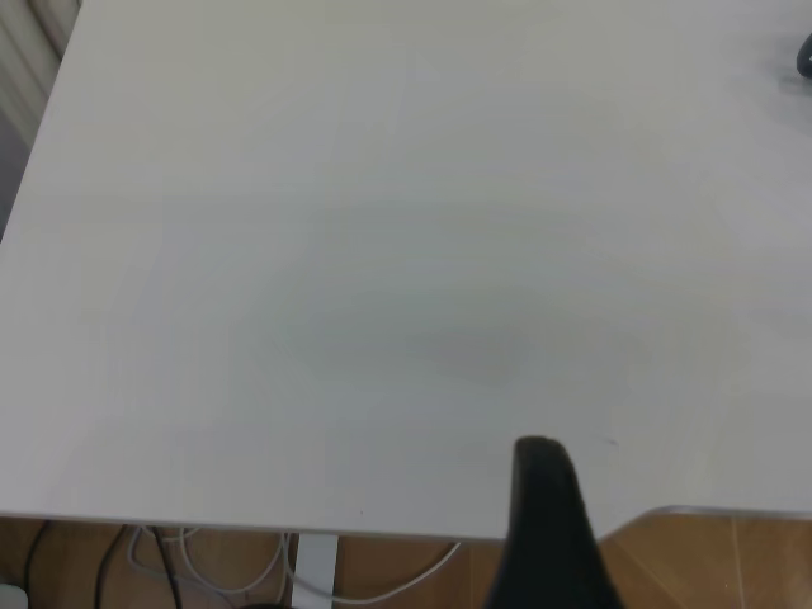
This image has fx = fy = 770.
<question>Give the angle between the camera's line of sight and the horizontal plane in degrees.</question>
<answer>64°.</answer>
